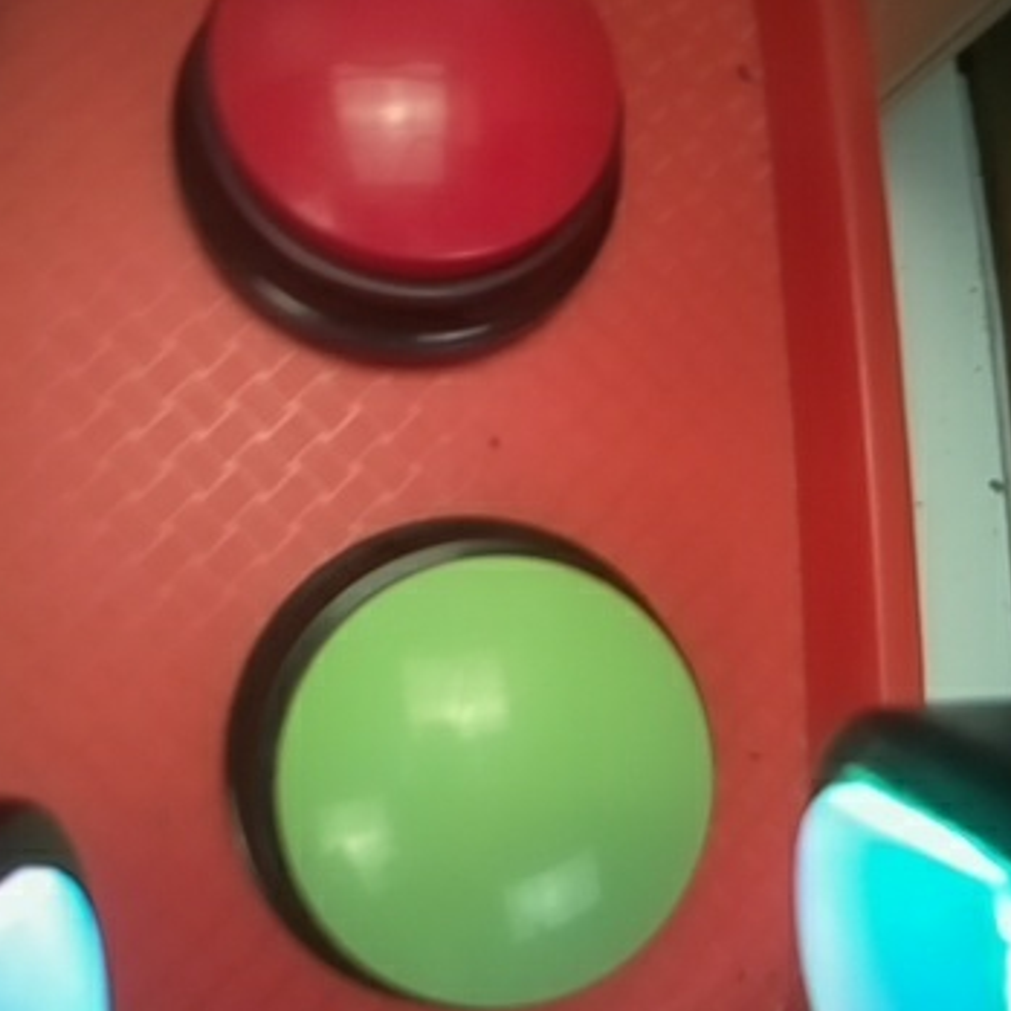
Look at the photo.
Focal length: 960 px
Q1. Edge to edge, how wide is the green button?
A1. Around 2.7 inches across.

Q2. Which object has the greater depth, the green button or the orange tray?
A2. It would be the orange tray.

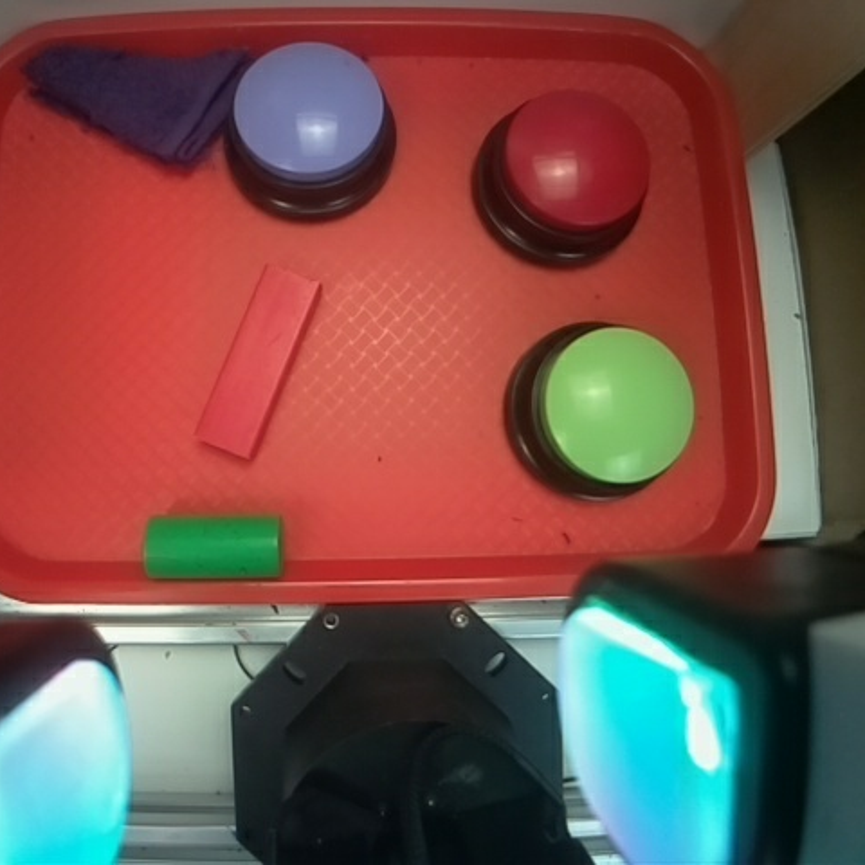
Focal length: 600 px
Q3. Edge to edge, how wide is the lavender-blue button located at (310, 116)?
A3. Around 2.8 inches across.

